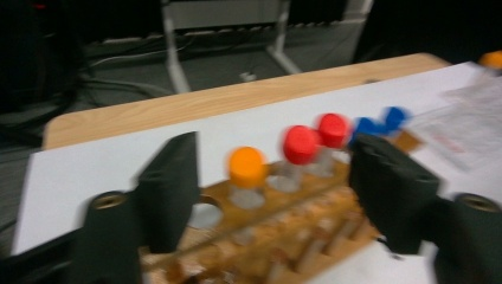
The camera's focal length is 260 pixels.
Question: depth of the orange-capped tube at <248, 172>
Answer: approx. 13.6 cm

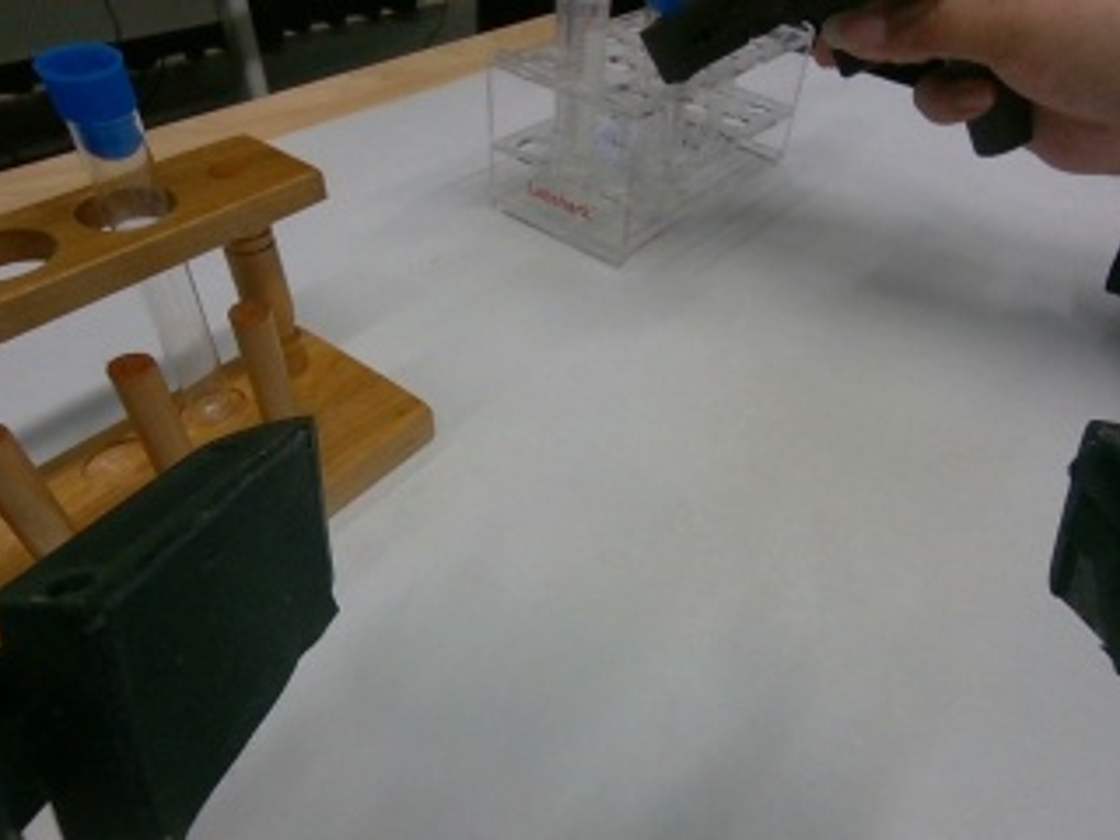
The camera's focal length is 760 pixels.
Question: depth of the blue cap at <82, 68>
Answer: approx. 16.2 cm

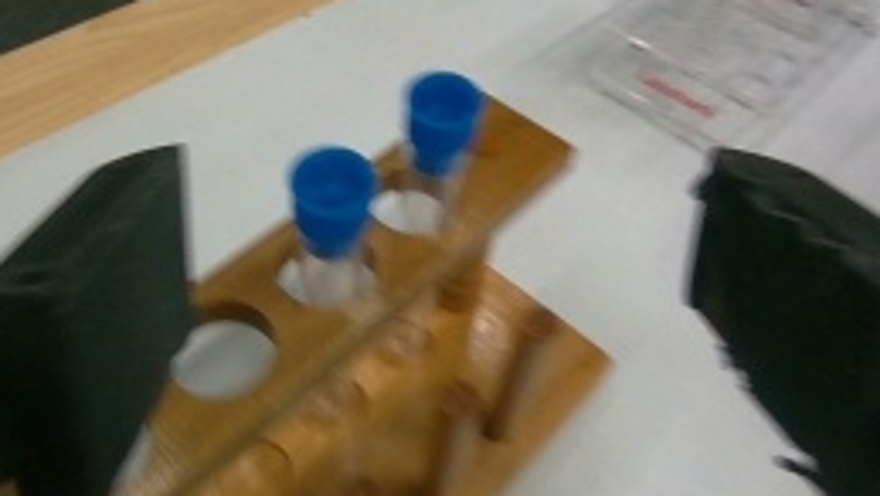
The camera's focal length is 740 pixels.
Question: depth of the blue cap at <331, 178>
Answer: approx. 13.8 cm

